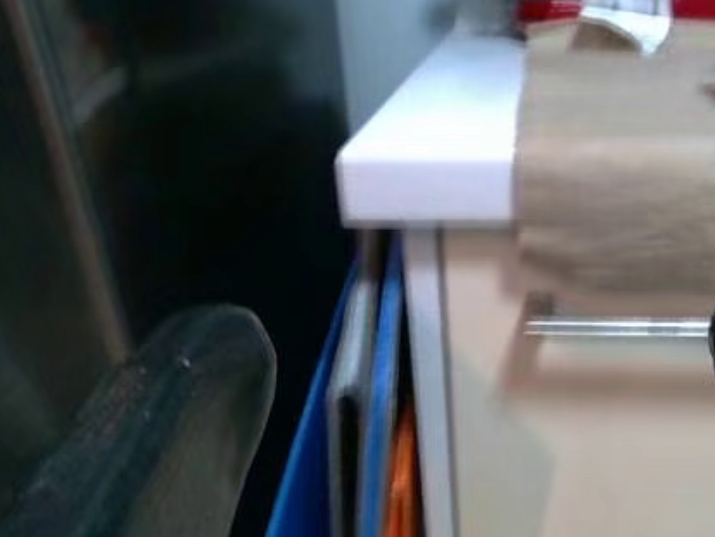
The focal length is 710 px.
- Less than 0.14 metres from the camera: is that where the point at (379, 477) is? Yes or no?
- no
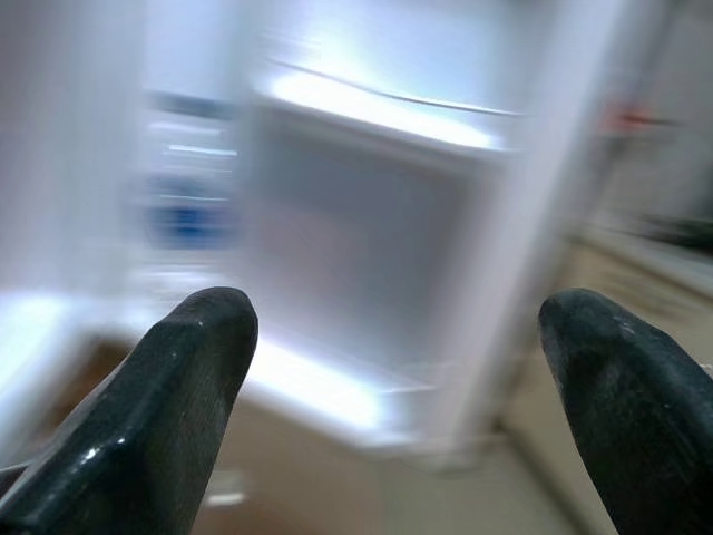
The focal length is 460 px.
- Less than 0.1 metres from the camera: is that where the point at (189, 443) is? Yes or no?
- yes
